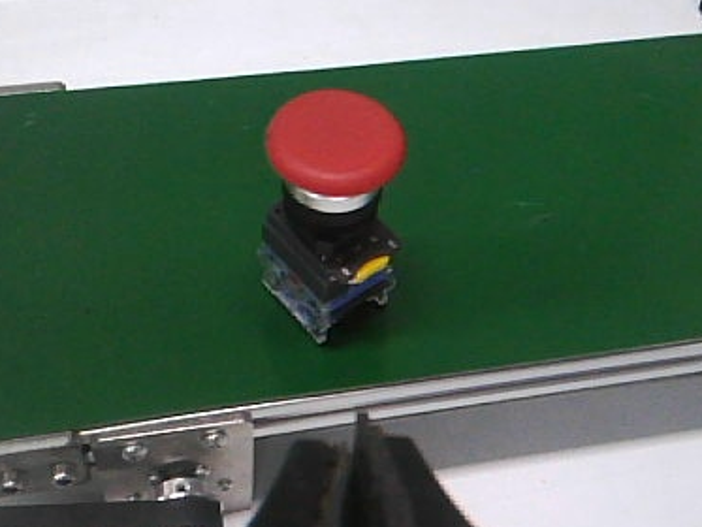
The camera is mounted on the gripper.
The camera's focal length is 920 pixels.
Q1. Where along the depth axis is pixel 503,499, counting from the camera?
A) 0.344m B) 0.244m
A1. A

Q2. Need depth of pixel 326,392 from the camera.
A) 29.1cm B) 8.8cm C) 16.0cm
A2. A

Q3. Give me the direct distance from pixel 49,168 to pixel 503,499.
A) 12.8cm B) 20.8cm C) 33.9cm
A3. B

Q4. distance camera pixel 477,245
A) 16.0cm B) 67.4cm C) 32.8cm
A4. C

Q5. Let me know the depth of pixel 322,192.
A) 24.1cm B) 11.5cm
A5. A

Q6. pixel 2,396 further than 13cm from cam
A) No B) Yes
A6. B

